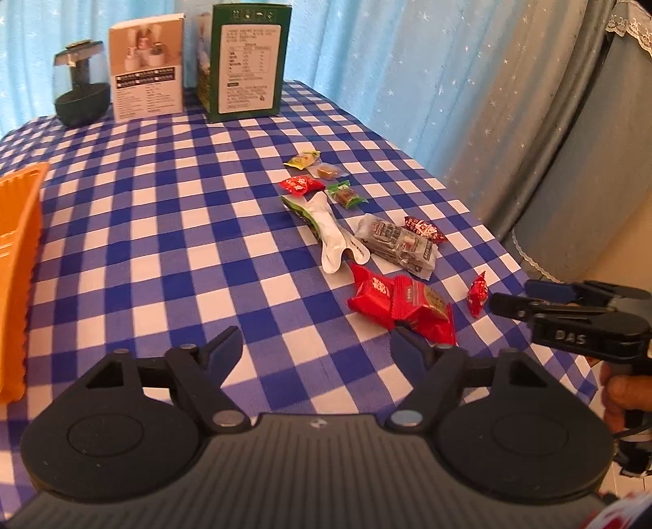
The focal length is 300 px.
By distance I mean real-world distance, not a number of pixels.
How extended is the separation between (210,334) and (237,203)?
0.16 m

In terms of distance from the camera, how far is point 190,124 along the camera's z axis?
430mm

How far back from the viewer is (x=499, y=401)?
0.194 ft

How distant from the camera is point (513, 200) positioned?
3.520ft

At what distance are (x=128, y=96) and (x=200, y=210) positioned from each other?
1.082ft

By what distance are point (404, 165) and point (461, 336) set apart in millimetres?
294

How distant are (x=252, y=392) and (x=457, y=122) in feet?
3.56

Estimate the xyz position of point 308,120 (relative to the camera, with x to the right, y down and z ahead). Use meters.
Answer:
(-0.016, -0.243, 0.501)

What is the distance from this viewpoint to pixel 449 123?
92.3 centimetres

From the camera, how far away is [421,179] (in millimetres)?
428

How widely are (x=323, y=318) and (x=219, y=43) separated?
0.41 metres

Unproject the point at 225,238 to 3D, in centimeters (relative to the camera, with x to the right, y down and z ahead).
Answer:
(-8.9, -1.9, 28.4)

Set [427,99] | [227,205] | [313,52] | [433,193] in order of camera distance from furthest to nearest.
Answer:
1. [427,99]
2. [313,52]
3. [433,193]
4. [227,205]

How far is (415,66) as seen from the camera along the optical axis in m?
0.72

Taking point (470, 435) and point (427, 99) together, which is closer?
point (470, 435)

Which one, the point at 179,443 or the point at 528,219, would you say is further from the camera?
the point at 528,219

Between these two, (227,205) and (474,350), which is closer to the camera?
(474,350)

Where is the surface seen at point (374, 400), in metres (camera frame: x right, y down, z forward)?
(0.041, 0.104, 0.201)

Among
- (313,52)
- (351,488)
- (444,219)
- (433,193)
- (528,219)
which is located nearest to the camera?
(351,488)

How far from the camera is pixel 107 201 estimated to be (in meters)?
0.29

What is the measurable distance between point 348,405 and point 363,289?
9.0 centimetres

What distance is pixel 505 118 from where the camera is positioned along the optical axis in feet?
2.90

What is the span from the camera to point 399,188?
1.304ft
